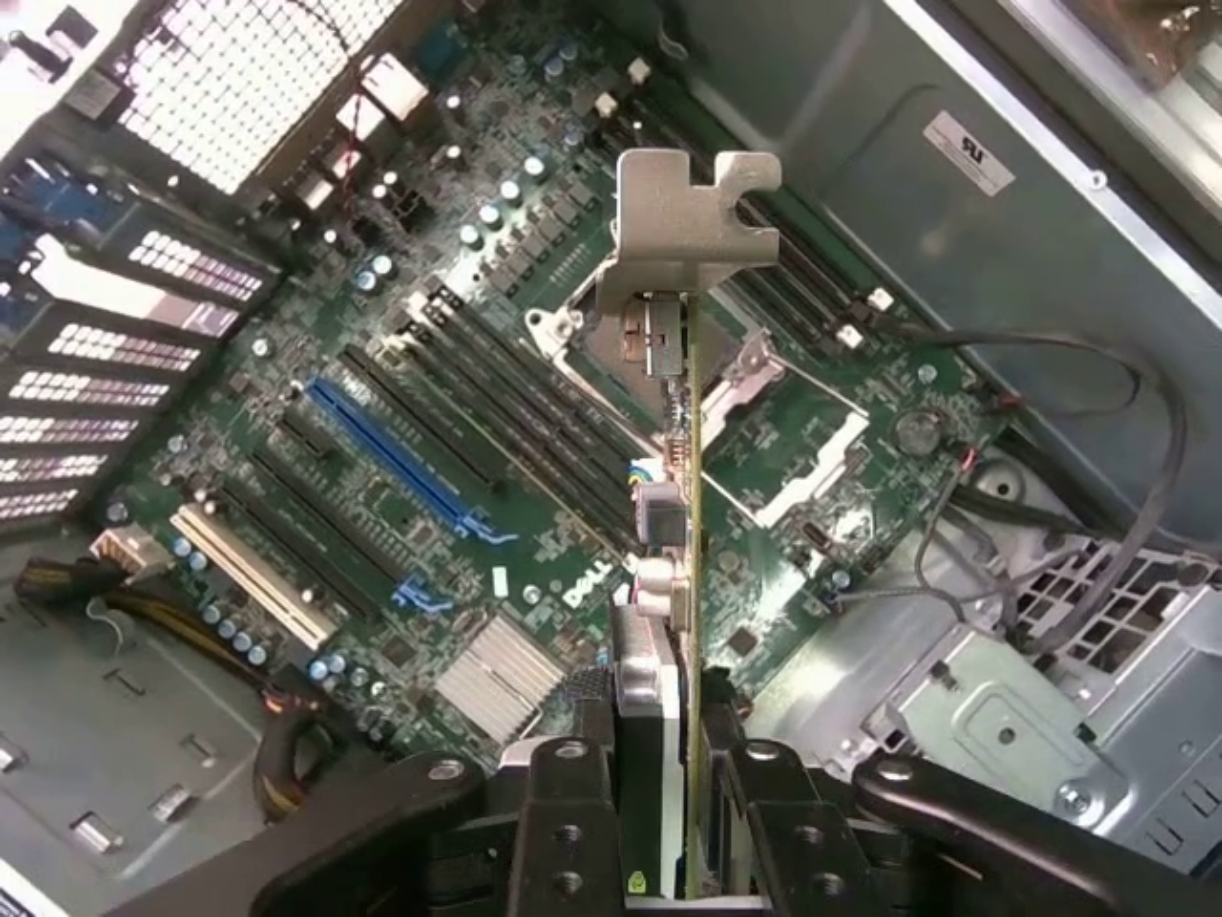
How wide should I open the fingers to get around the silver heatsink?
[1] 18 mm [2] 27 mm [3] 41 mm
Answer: 3
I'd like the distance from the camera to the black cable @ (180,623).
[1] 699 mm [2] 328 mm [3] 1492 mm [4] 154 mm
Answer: 2
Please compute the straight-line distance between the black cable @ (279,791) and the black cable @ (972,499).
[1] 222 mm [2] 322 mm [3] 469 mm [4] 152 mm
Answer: 2
